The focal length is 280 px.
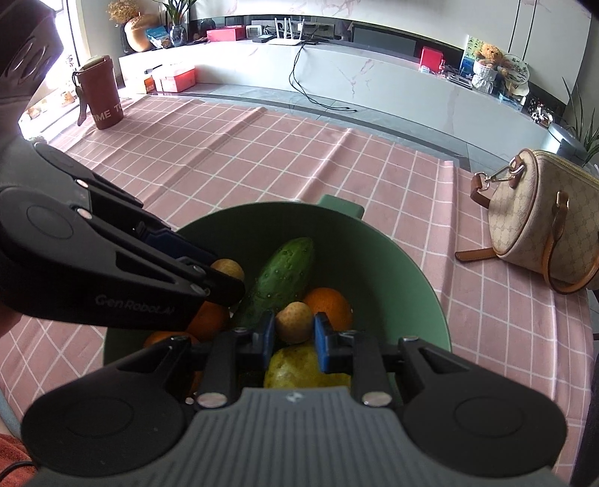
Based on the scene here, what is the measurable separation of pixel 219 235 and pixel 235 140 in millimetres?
256

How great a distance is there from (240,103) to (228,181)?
4.309 ft

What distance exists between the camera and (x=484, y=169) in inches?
43.41

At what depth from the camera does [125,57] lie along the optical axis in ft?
5.41

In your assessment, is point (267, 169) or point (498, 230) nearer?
point (498, 230)

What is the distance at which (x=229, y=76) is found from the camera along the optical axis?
154.6cm

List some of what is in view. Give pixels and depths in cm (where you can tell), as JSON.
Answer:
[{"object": "cucumber", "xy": [280, 279], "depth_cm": 18.0}, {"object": "brown cylindrical cup", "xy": [99, 92], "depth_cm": 39.1}, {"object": "orange", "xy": [331, 305]}]

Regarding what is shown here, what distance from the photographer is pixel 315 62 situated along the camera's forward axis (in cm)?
129.8

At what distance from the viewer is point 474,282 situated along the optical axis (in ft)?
0.81

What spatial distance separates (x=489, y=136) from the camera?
3.789 feet

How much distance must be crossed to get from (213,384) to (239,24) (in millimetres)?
2176

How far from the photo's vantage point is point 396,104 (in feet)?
4.26

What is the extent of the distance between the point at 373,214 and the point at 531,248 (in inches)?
7.34

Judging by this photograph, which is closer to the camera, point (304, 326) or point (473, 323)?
point (304, 326)

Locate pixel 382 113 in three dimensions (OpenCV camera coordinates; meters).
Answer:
(0.475, -0.765, 1.361)

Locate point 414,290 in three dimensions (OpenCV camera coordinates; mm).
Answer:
(73, 24, 162)

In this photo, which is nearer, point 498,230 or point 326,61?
point 498,230

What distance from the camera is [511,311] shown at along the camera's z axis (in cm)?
22.4
